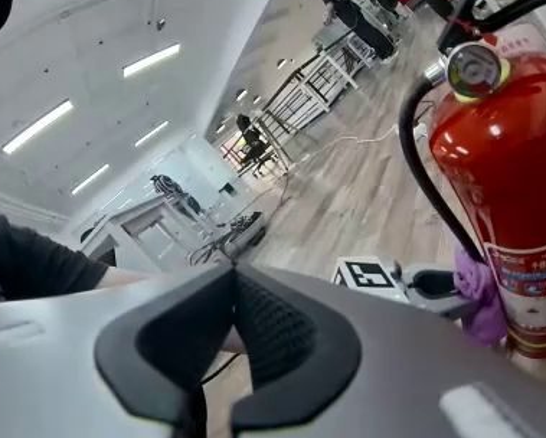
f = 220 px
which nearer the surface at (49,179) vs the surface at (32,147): The surface at (32,147).
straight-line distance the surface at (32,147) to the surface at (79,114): 125 cm.
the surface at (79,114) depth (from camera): 312 cm.
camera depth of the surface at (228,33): 328 cm.
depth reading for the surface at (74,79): 226 cm.
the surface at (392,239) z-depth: 65 cm.
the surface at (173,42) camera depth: 324 cm.
